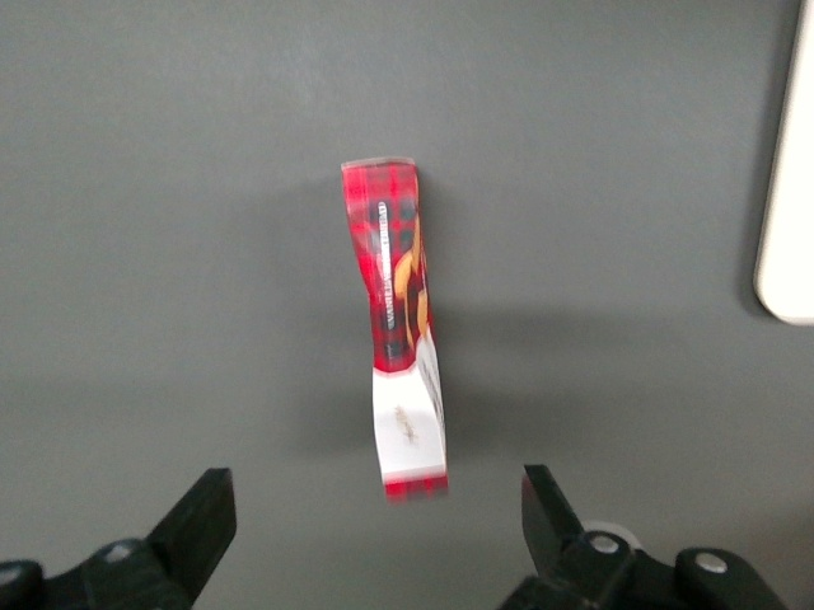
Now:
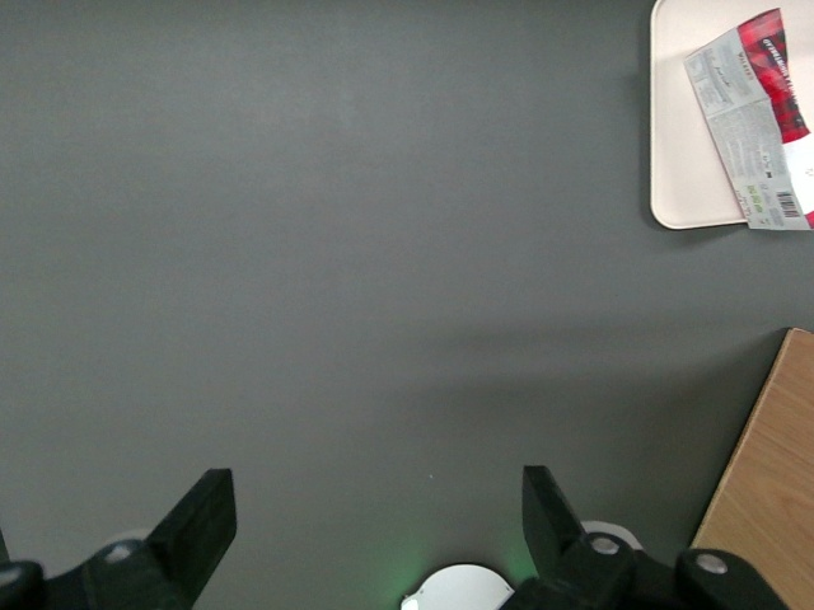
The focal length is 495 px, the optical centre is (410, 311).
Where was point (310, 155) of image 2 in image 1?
[243, 148]
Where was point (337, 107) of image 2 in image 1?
[294, 74]
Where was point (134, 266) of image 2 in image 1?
out of view
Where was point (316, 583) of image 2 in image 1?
out of view
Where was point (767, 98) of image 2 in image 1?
out of view
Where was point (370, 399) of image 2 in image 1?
[303, 529]
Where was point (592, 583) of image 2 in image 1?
on the gripper
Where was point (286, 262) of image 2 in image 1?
[188, 312]
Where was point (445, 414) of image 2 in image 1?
[414, 558]
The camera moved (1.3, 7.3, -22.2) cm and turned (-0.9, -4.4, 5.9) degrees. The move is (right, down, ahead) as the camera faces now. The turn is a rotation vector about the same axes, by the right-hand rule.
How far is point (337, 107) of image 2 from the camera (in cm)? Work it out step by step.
In image 1: (294, 74)
Lens distortion: small
Without the rotation = (294, 74) rotated by (0.9, 4.4, -5.9) degrees = (309, 80)
Shift in x = 309 − 337 = -28 px
Pixels from centre = 309 − 410 = -101 px
Depth = (focal length × move right − pixels from centre × move ahead) ÷ shift = (495 × 1.3 − (-101) × (-22.2)) ÷ (-28) = (643.5 − 2242.2) ÷ (-28) = -1598.7 ÷ (-28) = 57.1 cm
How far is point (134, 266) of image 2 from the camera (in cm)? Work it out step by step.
In image 1: out of view, so can't triangulate
Estimated depth ≈ 62.3 cm
